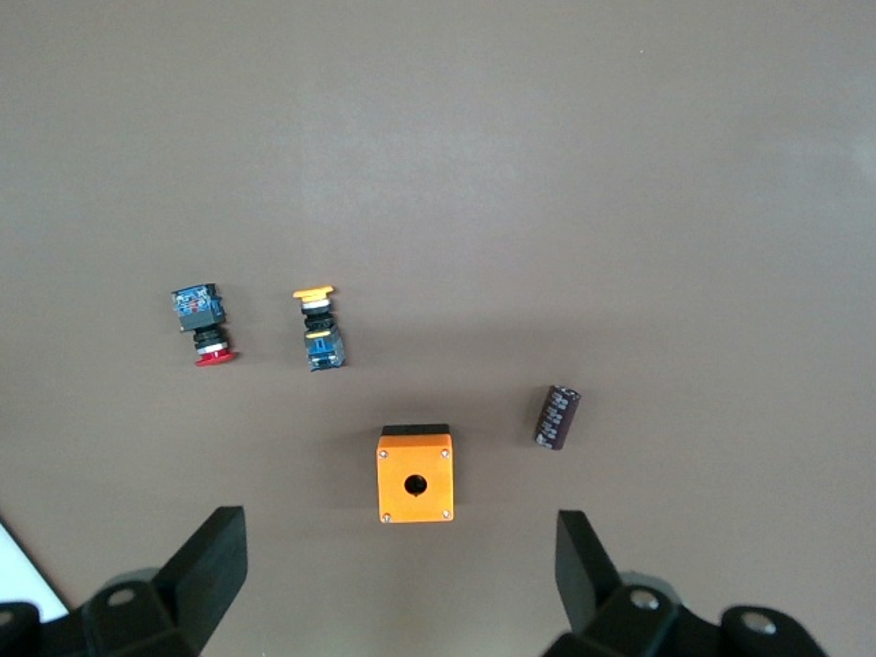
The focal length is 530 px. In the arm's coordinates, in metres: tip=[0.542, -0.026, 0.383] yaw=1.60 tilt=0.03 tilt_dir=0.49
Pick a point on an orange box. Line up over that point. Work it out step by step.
Orange box: pixel (414, 477)
Spot straight below the gripper: (421, 334)
Offset right in the image ≈ -0.010 m
Offset up in the image ≈ -0.135 m
Image right, in the arm's axes = (cos(yaw), sin(yaw)) = (cos(1.60), sin(1.60)) = (-0.029, 1.000)
Image up, in the arm's axes = (-sin(yaw), cos(yaw)) = (-1.000, -0.029)
Move = offset right * image right + offset up * image up = -0.010 * (-0.029, 1.000) + (-0.135) * (-1.000, -0.029) = (0.135, -0.006) m
New position = tip + move = (0.542, -0.026) + (0.135, -0.006) = (0.677, -0.032) m
Distance to move = sqrt(0.135^2 + (-0.006)^2) = 0.135 m
Already lined up (within 0.02 m)? 0.135 >= 0.02, so no
